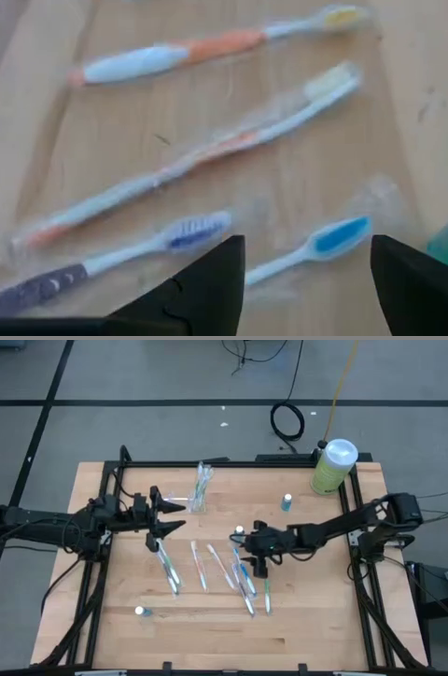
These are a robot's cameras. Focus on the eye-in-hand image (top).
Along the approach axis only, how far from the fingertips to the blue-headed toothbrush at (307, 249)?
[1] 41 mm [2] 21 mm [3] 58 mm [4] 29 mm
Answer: [1]
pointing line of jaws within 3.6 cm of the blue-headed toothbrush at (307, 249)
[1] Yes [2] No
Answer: [1]
